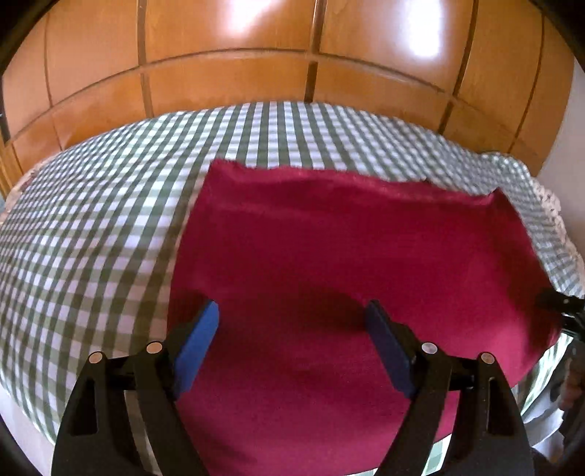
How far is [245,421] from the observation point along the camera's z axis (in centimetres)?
9.5

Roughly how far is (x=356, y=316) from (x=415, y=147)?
1.256ft

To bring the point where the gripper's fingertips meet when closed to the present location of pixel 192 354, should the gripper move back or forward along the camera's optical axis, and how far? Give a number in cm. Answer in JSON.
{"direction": "back", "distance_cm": 5.1}

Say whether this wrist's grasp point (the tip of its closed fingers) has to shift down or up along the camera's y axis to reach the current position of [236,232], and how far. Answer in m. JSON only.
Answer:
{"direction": "up", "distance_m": 0.043}

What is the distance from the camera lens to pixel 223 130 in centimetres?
34.1

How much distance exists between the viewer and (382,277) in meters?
0.156

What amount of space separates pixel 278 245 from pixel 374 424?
0.468 ft

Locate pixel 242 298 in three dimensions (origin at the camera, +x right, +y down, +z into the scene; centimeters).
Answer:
(-3.3, 3.6, 14.0)

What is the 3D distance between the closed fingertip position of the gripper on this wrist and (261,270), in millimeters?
36

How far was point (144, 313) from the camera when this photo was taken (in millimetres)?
141

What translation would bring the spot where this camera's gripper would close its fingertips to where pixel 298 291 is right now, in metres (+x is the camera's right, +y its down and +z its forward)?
(0.003, -0.002, 0.015)

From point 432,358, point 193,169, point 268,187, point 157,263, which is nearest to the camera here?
point 432,358

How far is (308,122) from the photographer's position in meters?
0.371

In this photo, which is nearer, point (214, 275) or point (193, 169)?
point (214, 275)

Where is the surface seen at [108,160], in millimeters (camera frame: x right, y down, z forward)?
(-330, -146, 279)

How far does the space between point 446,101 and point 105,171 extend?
777 millimetres

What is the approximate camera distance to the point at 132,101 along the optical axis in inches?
14.51

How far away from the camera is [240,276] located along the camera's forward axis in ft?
0.493

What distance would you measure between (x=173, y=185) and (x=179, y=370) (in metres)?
0.233

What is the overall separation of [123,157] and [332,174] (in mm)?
344

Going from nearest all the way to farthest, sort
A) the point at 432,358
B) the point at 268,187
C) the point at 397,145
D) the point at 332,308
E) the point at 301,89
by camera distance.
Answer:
the point at 432,358, the point at 332,308, the point at 268,187, the point at 397,145, the point at 301,89

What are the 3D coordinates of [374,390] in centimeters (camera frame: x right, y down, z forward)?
(5.0, 9.1, 10.9)

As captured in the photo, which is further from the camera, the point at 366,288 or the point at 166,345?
the point at 366,288

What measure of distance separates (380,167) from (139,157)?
15.07 inches

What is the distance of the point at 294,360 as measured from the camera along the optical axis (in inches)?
4.70

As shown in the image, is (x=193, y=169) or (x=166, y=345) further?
(x=193, y=169)

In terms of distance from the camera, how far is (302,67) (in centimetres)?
38.0
